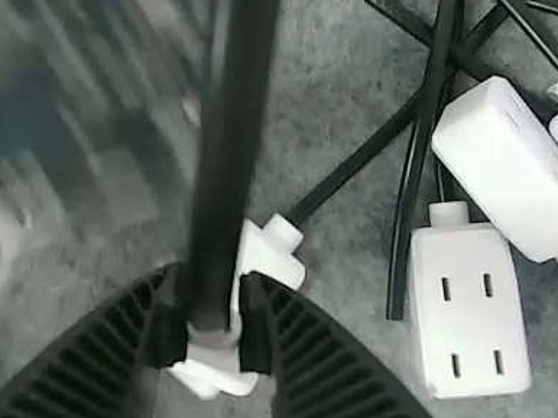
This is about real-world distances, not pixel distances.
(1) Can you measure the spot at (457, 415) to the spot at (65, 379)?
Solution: 14.9 centimetres
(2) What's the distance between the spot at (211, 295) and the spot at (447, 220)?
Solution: 10.2 centimetres
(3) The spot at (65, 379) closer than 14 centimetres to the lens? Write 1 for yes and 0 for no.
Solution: 1
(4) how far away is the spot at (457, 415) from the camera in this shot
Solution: 21.0 centimetres
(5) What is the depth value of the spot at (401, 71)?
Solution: 21.0 centimetres
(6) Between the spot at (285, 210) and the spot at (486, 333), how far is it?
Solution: 7.1 centimetres
